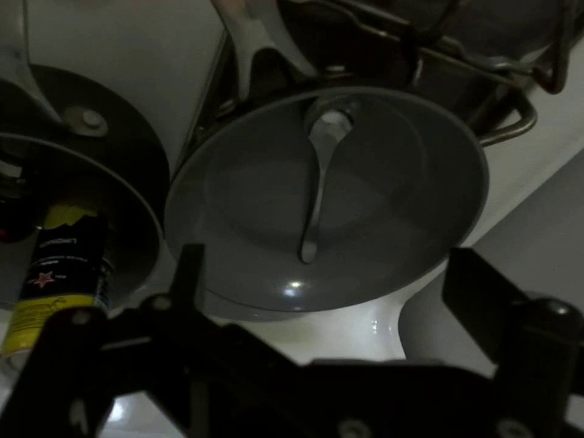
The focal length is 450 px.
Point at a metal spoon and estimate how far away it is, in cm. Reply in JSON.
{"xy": [331, 126], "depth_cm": 28.5}
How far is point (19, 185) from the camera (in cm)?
30.7
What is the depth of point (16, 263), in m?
0.342
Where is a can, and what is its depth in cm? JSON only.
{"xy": [72, 265], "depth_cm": 28.3}
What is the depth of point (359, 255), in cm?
37.5
